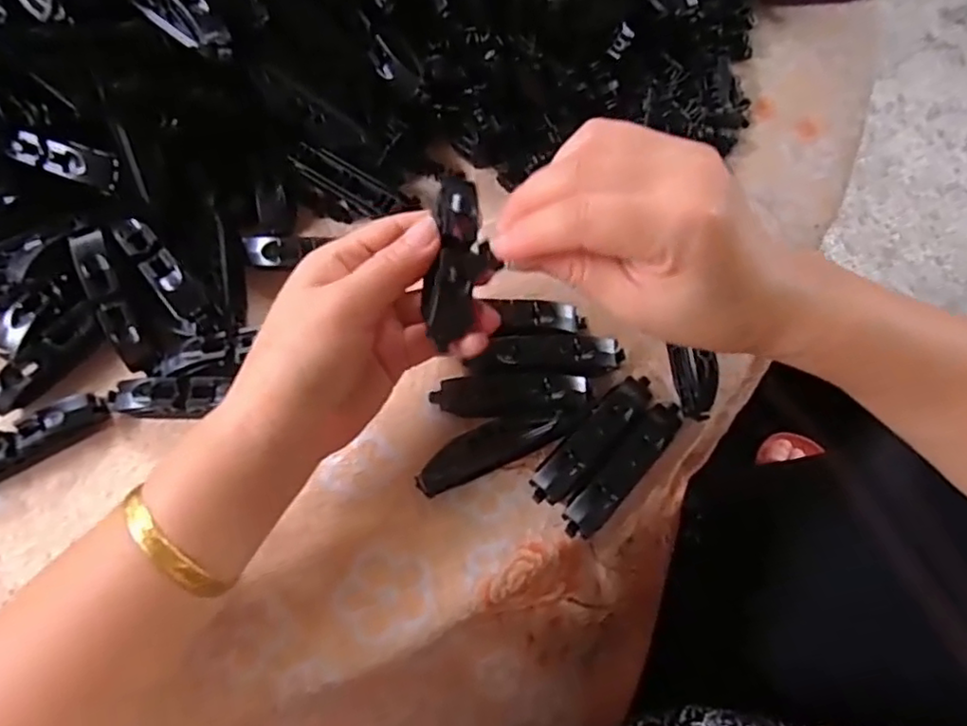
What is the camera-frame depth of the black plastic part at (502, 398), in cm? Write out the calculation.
Edges: (429, 399), (594, 391)
True span parallel to the image plane ≈ 8.3 cm
Span in pixels = √((594 - 429)² + (399 - 391)²) = 165 px
Focal length ≈ 620 px
Distance = focal length · true span / span in pixels = 620 · 8.3 / 165 = 31.2 cm
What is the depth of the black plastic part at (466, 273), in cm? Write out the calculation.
Edges: (471, 181), (445, 354)
True span parallel to the image plane ≈ 7.5 cm
Span in pixels = √((471 - 445)² + (354 - 181)²) = 175 px
Distance = focal length · true span / span in pixels = 620 · 7.5 / 175 = 26.6 cm
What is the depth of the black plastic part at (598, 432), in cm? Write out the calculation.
Edges: (647, 379), (538, 502)
True span parallel to the image plane ≈ 8.0 cm
Span in pixels = √((647 - 538)² + (502 - 379)²) = 164 px
Distance = focal length · true span / span in pixels = 620 · 8.0 / 164 = 30.2 cm
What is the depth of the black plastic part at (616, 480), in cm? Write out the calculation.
Edges: (676, 406), (569, 535)
True span parallel to the image plane ≈ 8.1 cm
Span in pixels = √((676 - 569)² + (535 - 406)²) = 168 px
Distance = focal length · true span / span in pixels = 620 · 8.1 / 168 = 29.9 cm
